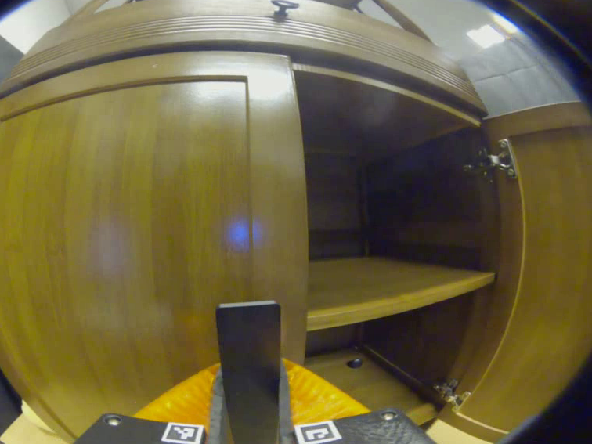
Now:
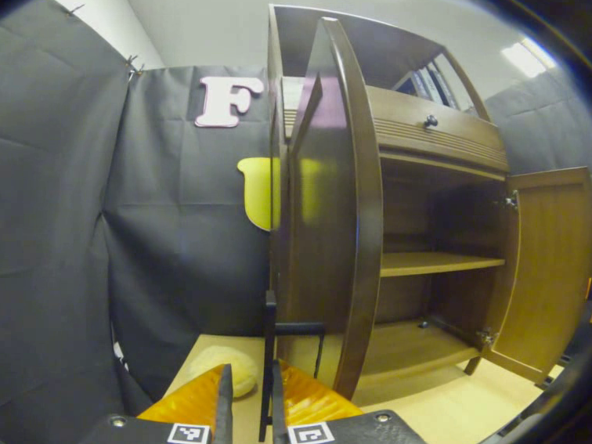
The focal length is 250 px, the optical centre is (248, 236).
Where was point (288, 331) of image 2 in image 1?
moved
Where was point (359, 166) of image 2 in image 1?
moved
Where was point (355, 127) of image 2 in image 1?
moved
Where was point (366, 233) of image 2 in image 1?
moved
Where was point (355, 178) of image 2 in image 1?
moved
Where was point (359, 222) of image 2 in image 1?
moved
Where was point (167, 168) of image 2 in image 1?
hidden
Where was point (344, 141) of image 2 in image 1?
moved
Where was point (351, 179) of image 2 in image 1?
moved
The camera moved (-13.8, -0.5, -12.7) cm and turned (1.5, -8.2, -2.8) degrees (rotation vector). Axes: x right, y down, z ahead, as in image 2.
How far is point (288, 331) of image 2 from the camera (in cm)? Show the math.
Same point in image 1: it moved, so can't triangulate
Depth by eye ≈ 12.5 cm
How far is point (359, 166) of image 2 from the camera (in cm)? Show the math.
Same point in image 1: it moved, so can't triangulate
Depth by eye ≈ 9.8 cm
